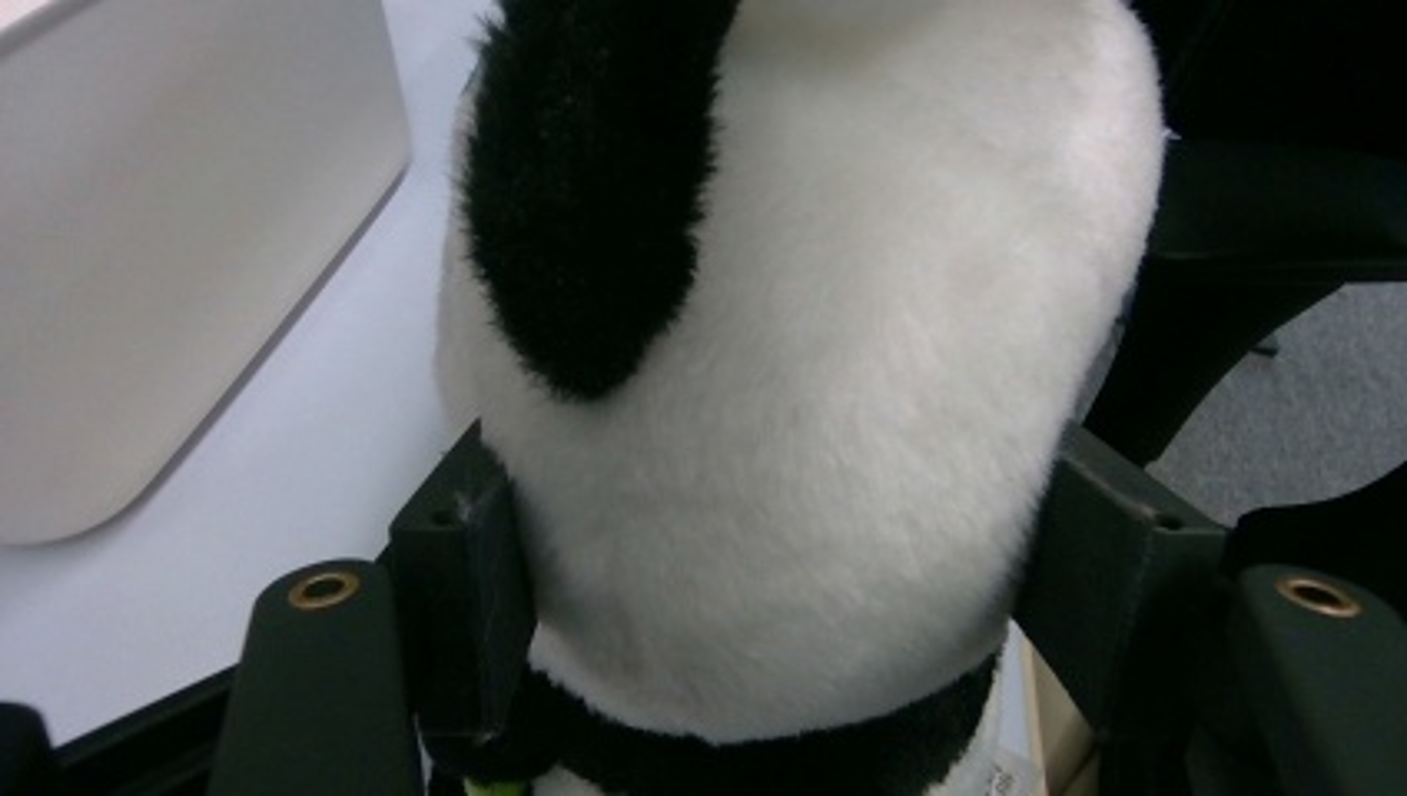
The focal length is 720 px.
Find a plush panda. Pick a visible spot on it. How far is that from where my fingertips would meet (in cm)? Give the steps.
Where the fingertips would meet: at (765, 446), depth ≈ 11.4 cm
Plush panda: at (798, 412), depth ≈ 7.2 cm
Forward = object depth - fingertip depth = 7.2 - 11.4 = -4.2 cm
Right of the fingertips ≈ 0.0 cm
Down from the fingertips ≈ -0.6 cm
Total distance = √(forward² + right² + down²) = √((-4.2)² + 0.0² + (-0.6)²) = 4.2 cm
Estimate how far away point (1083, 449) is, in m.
0.083
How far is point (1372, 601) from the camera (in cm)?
6.4
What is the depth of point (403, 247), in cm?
33.5
